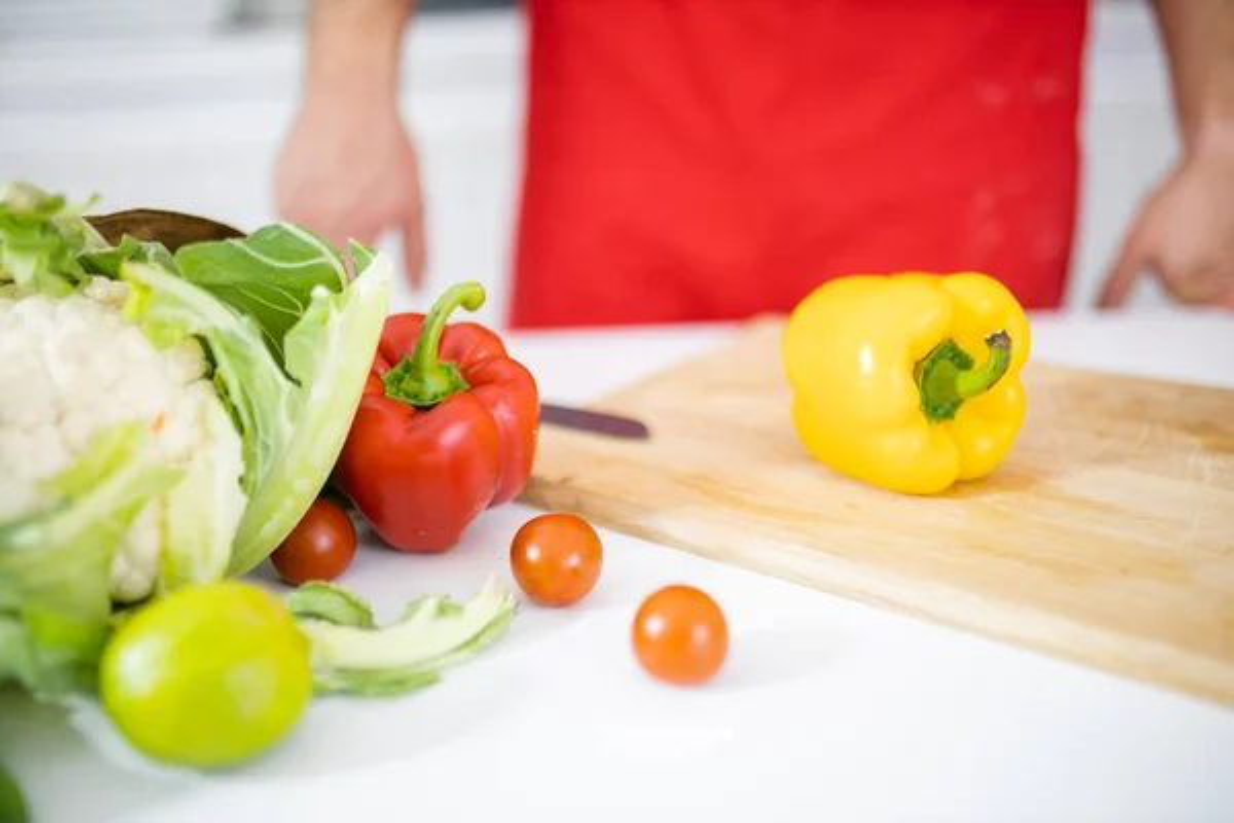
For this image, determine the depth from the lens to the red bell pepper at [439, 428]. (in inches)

Estimated at 26.1 in.

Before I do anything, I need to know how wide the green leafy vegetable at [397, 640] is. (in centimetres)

I'd say 2.9 cm.

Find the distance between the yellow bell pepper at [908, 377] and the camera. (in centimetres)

It's about 72.8 cm away.

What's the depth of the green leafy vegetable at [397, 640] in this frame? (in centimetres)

Close to 59.5 cm.

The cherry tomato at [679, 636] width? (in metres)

My estimate is 0.032 m.

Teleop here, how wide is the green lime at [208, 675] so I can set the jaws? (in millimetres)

I'd estimate 55 mm.

